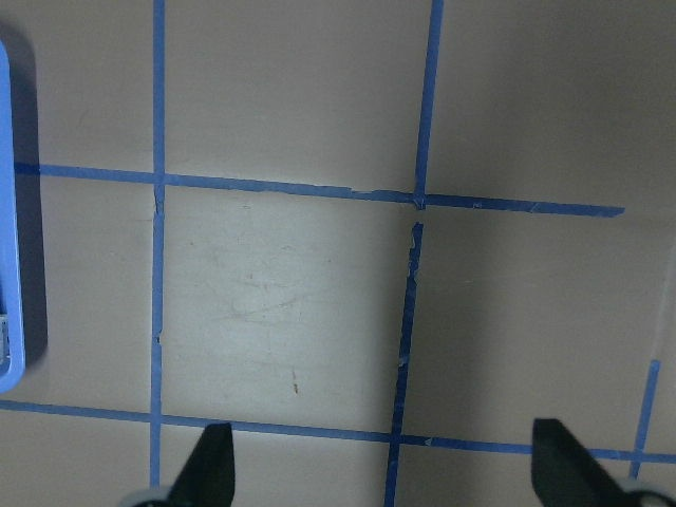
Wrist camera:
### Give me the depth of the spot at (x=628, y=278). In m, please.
0.457 meters from the camera.

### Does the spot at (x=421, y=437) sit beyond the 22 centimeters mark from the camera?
yes

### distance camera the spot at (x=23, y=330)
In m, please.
About 0.455 meters.

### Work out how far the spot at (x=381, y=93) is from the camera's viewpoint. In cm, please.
I'd say 43.3 centimeters.

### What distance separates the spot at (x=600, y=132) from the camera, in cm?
It's 43.5 centimeters away.

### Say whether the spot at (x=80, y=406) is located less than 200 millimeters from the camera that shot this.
no

